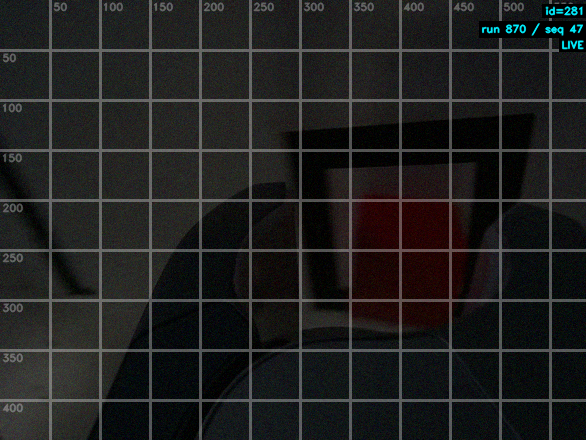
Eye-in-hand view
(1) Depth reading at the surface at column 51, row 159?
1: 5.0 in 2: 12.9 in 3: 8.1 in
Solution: 3
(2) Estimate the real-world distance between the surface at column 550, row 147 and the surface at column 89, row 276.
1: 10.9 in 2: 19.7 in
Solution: 1
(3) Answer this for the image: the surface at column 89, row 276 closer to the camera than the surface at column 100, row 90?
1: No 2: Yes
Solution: 1
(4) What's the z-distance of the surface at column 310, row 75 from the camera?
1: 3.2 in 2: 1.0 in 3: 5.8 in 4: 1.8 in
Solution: 3
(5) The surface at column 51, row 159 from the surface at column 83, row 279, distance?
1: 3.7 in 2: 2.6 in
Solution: 1
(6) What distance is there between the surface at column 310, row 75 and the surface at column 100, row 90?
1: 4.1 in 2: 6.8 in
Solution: 1
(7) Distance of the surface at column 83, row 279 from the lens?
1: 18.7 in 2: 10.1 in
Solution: 2
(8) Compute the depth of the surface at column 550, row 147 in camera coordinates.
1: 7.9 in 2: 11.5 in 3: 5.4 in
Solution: 3
